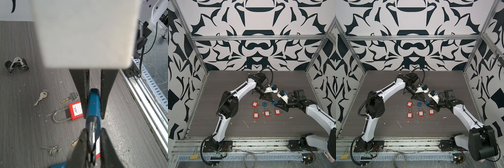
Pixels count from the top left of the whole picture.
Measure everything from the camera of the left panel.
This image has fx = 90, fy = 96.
Q1. Need to know how much deeper the point at <15, 34> is than the point at <144, 104>. Use m.
A1. 0.049 m

Q2. Please compute the straight-line distance between the point at <144, 104> and the point at <70, 90>. Use m.
A2. 0.261 m

Q3. closest to cam between the point at <134, 112> and the point at <55, 155>?
A3. the point at <55, 155>

